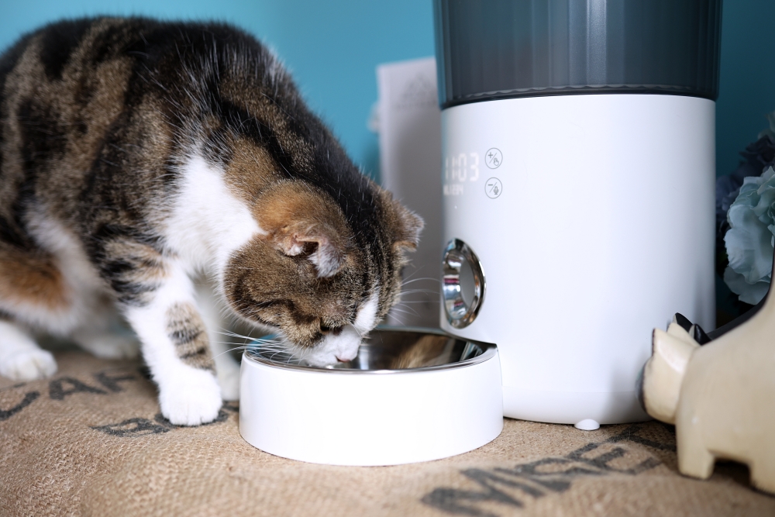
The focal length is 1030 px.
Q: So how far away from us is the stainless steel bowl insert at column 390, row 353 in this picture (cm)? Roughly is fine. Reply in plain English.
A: The camera sees the stainless steel bowl insert at column 390, row 353 at a depth of 72 centimeters.
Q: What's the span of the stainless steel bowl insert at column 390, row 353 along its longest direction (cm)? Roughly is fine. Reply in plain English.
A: The longest side of the stainless steel bowl insert at column 390, row 353 is approximately 17 centimeters.
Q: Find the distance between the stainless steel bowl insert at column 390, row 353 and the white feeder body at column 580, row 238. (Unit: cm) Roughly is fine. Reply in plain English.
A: distance from the stainless steel bowl insert at column 390, row 353 to the white feeder body at column 580, row 238 is roughly 18 centimeters
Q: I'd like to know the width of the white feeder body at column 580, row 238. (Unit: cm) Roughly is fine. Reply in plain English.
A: The white feeder body at column 580, row 238 is roughly 19 centimeters across.
